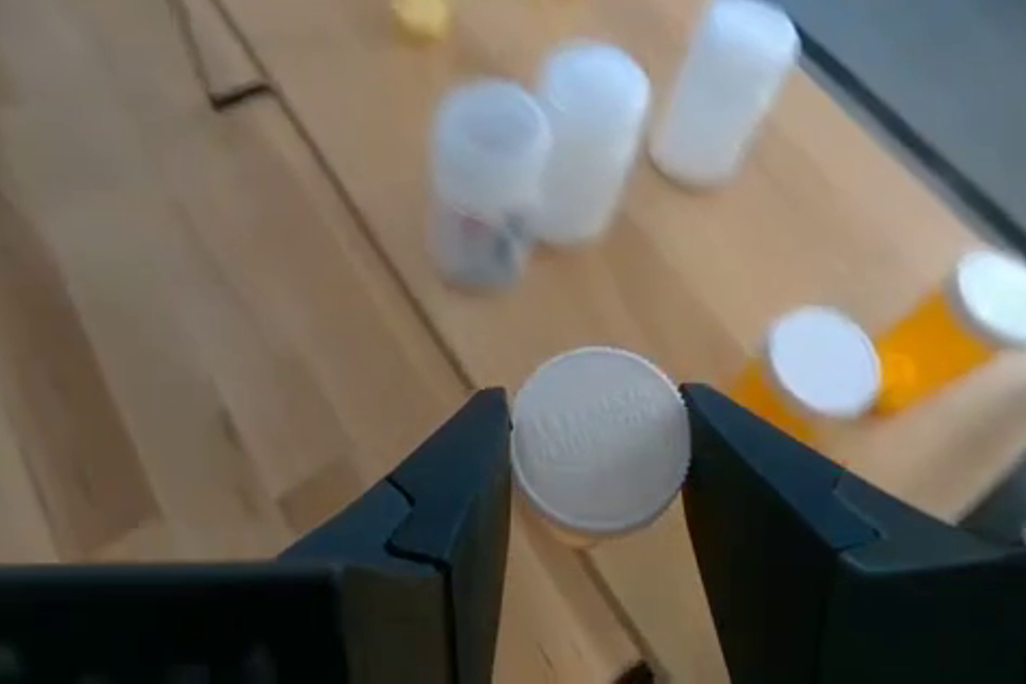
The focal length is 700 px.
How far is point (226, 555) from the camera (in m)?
0.31
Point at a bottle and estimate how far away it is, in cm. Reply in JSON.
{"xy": [743, 48], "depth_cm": 21.4}
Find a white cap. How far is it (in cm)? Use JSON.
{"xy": [598, 414], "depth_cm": 9.8}
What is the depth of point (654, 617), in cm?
18.5
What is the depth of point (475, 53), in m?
0.28
